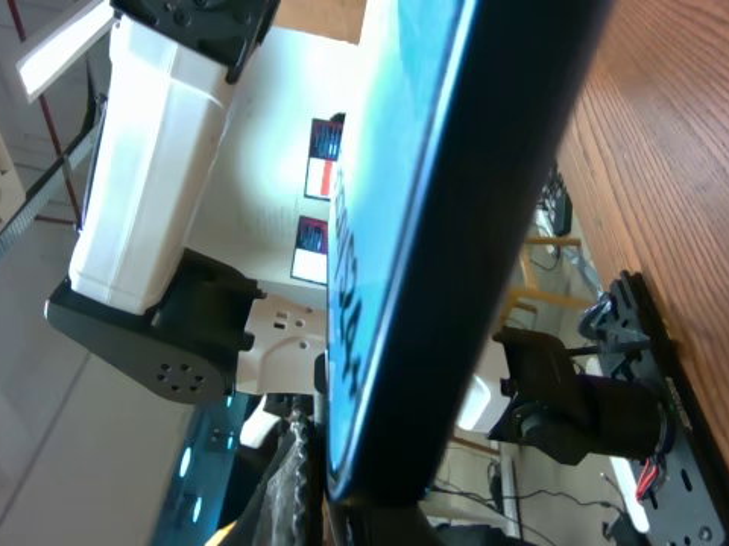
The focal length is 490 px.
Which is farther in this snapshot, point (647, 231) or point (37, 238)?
point (37, 238)

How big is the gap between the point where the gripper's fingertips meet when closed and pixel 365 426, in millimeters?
38

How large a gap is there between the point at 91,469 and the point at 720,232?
4082mm

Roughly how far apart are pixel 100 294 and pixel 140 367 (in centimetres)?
5.7

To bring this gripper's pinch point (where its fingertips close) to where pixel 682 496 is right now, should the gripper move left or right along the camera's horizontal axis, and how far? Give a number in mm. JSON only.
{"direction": "right", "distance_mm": 232}

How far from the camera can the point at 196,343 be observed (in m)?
0.320

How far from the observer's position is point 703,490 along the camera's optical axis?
0.340 metres

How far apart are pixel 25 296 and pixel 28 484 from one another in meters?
1.323

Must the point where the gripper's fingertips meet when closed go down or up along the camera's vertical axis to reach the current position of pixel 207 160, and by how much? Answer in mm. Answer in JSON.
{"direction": "up", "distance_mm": 92}

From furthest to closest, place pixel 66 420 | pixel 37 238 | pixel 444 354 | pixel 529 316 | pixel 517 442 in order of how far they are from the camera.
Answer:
pixel 66 420
pixel 37 238
pixel 529 316
pixel 517 442
pixel 444 354

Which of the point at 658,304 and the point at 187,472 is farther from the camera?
the point at 187,472

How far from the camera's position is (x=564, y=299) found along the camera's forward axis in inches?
89.41

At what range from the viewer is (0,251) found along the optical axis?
2696mm

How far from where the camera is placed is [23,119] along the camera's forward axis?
10.107 ft

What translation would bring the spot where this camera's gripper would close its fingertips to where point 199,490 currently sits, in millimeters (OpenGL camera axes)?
(-1234, -1601, -3556)

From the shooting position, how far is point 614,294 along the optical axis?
0.495m

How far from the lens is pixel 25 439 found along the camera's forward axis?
337.2 centimetres

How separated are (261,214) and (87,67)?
1.548 meters

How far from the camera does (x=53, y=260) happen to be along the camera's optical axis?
348.7 centimetres

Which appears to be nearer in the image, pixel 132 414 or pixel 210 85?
pixel 210 85

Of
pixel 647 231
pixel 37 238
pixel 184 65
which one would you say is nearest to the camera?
pixel 184 65

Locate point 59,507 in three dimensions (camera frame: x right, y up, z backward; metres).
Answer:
(-2.108, -1.625, -3.322)

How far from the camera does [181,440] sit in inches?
146.87

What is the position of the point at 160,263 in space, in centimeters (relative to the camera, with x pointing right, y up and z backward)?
(-11.9, 0.6, -28.4)

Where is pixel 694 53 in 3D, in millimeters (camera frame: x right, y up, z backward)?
(311, 207, -468)

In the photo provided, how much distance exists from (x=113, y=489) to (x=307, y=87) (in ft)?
10.332

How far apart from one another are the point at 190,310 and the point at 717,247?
408 mm
